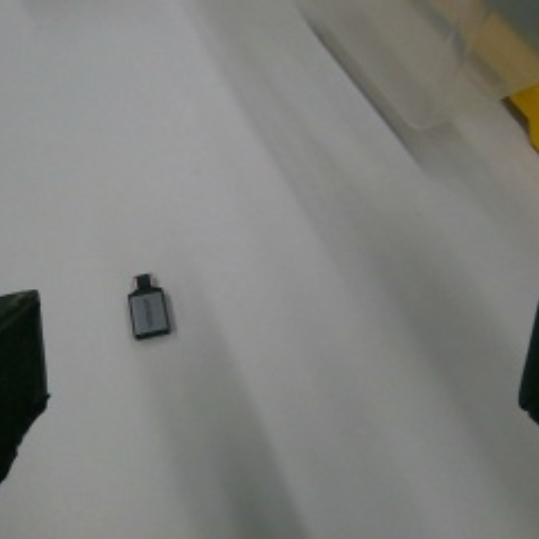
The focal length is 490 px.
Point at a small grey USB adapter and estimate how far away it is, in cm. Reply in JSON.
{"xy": [144, 299], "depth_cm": 19.6}
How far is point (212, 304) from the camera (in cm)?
20.2
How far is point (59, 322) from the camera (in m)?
0.197
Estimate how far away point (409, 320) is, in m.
0.202
